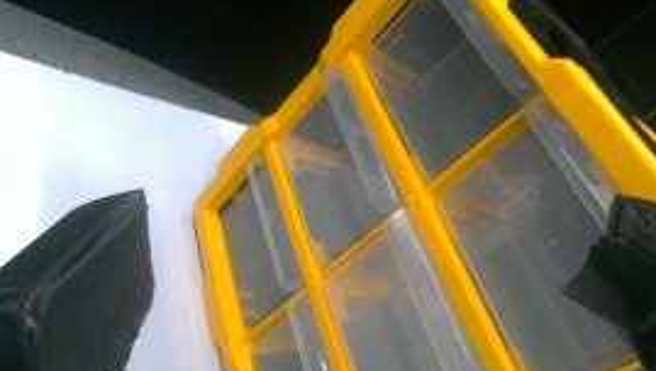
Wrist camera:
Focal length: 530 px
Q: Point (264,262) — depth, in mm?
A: 401
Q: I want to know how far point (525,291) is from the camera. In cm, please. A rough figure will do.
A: 25
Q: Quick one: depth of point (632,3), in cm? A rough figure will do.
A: 139
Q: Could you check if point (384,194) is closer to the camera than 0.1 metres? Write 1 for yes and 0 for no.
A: 0
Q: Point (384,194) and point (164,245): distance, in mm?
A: 215
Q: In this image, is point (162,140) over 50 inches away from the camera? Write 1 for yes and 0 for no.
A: 0
